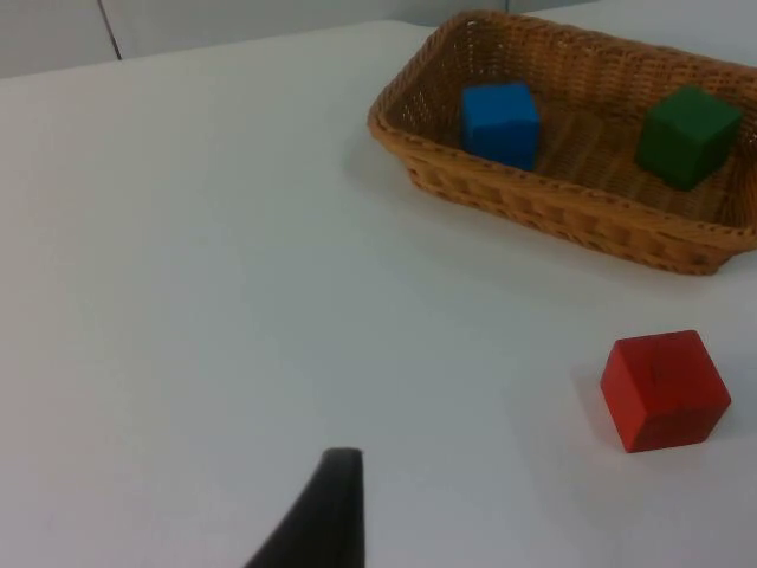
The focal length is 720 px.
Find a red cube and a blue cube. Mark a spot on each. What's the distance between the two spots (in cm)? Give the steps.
Red cube: at (666, 393), depth ≈ 39.9 cm
Blue cube: at (500, 115), depth ≈ 53.7 cm
Difference across the image ≈ 19.9 cm
Depth difference = 53.7 - 39.9 = 13.8 cm
Distance = √(difference across the image² + depth difference²) = √(19.9² + 13.8²) = 24.2 cm
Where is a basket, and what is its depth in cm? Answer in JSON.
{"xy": [595, 83], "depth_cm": 60.7}
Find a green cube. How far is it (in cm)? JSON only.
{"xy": [690, 133], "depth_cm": 51.7}
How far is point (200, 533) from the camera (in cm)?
40.6
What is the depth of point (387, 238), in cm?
54.7
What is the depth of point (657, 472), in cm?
42.1
